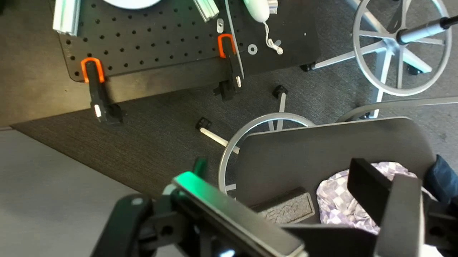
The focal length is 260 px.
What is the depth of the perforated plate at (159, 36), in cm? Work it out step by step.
True span ≈ 24.1 cm
Edges: (61, 44), (202, 19)
Span in pixels = √((202 − 61)² + (44 − 19)²) = 143 px
Depth = focal length × true span / span in pixels = 260 × 24.1 / 143 = 43.8 cm
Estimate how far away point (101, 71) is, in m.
0.45
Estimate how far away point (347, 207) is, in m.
0.50
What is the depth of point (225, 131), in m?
1.33
